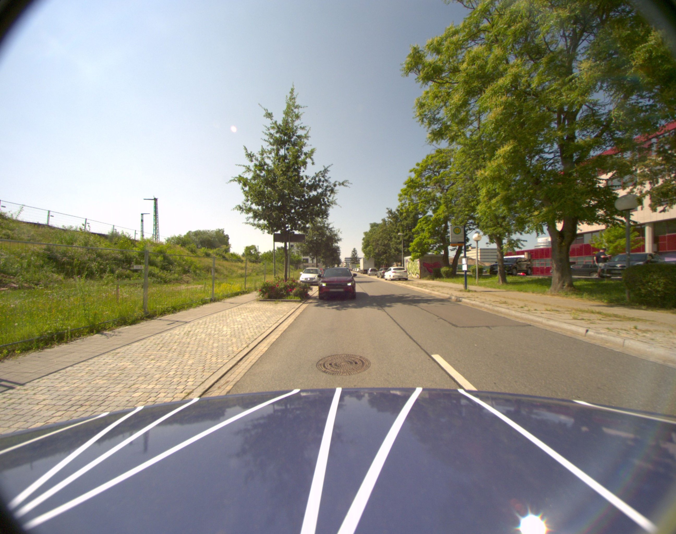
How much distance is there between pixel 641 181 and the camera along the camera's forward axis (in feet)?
18.7

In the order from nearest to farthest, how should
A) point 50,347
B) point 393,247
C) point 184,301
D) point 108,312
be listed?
point 50,347 → point 108,312 → point 184,301 → point 393,247

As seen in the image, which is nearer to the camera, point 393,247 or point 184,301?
point 184,301

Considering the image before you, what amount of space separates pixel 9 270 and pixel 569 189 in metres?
23.9

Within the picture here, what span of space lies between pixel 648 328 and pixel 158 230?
67335mm

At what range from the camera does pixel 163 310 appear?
776cm

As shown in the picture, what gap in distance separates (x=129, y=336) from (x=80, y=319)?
104cm

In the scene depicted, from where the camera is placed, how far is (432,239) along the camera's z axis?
23.3 m

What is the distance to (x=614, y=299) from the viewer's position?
8.47 metres

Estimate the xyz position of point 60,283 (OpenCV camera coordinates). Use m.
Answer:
(-14.58, 0.71, 12.42)

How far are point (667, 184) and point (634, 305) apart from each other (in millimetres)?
4083

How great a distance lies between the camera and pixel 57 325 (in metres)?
5.08

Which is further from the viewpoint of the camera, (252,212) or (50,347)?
(252,212)

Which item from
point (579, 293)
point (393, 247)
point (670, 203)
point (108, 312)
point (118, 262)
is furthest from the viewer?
point (393, 247)

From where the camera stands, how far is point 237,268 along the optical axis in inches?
1529

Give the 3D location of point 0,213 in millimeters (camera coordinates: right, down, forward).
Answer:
(-27021, -4479, 18917)

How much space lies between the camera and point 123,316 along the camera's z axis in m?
6.35

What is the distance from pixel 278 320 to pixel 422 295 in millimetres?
8564

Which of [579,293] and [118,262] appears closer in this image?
[579,293]

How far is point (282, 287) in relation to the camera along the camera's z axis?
11428 mm

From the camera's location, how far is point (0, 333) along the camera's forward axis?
15.5 ft

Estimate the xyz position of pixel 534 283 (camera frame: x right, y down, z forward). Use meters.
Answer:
(11.76, 0.81, 14.33)

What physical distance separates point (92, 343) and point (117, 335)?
0.68 m
